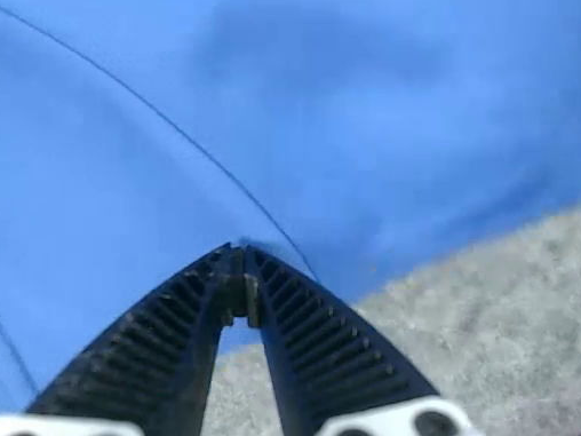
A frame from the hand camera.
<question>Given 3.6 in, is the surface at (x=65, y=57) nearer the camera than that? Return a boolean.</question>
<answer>false</answer>
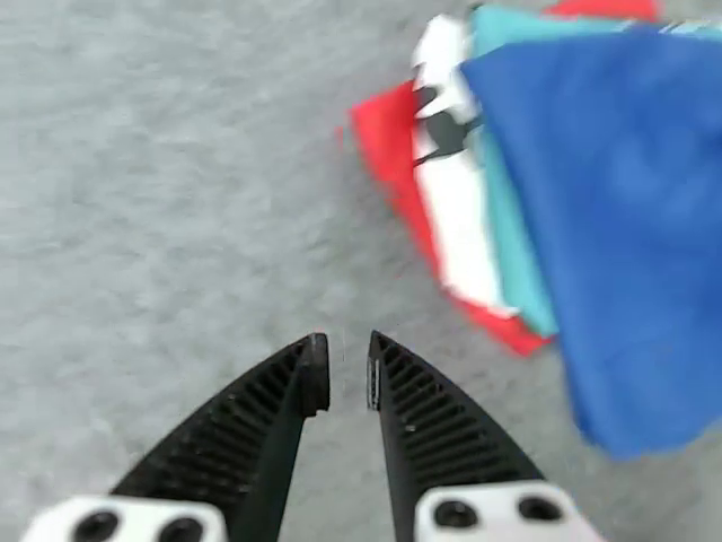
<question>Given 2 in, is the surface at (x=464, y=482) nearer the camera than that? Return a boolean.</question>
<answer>false</answer>
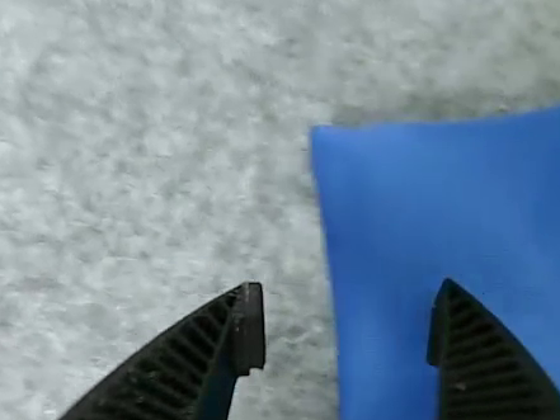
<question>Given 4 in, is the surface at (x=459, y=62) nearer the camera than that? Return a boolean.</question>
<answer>false</answer>
